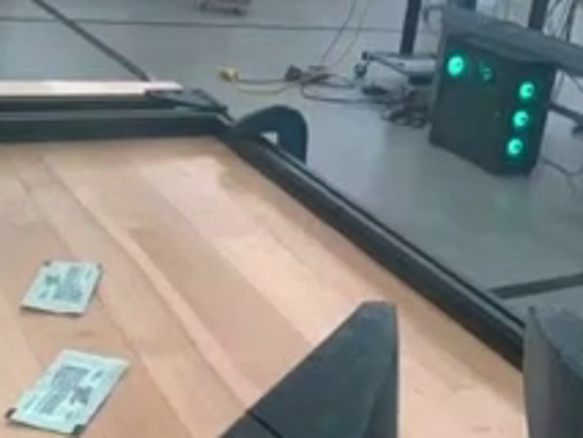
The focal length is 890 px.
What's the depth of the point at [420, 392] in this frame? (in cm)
46.5cm

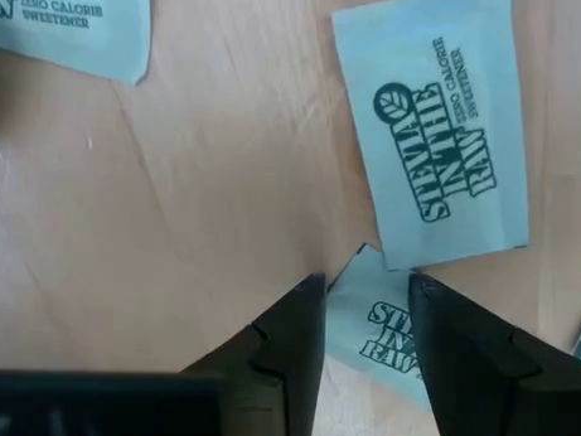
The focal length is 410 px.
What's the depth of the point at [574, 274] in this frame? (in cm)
9.5cm

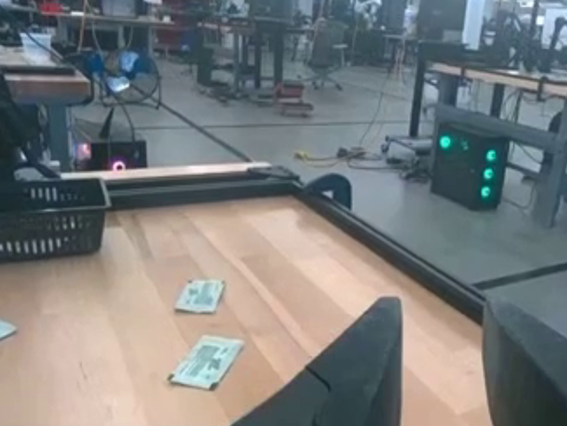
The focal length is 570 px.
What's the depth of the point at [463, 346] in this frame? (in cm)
45.5cm

